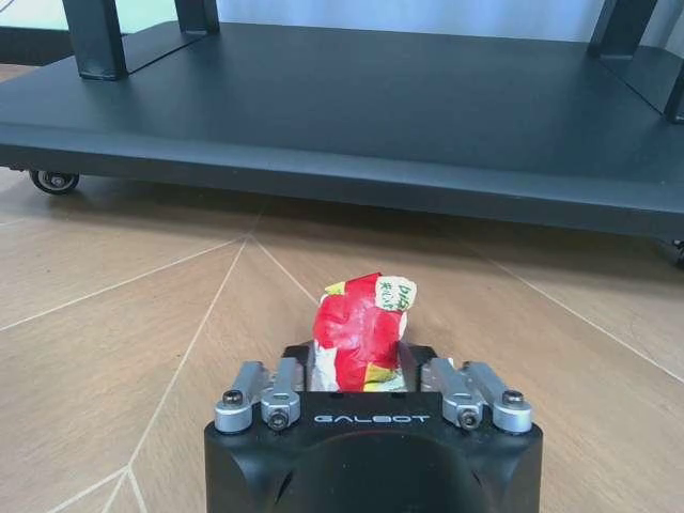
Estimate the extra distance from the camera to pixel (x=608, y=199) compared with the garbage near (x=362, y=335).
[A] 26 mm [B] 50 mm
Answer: B
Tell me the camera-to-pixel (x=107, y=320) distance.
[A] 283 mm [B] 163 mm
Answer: A
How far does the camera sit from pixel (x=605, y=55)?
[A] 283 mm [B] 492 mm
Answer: B
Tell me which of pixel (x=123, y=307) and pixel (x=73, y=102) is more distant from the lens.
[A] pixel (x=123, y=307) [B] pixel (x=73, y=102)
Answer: B
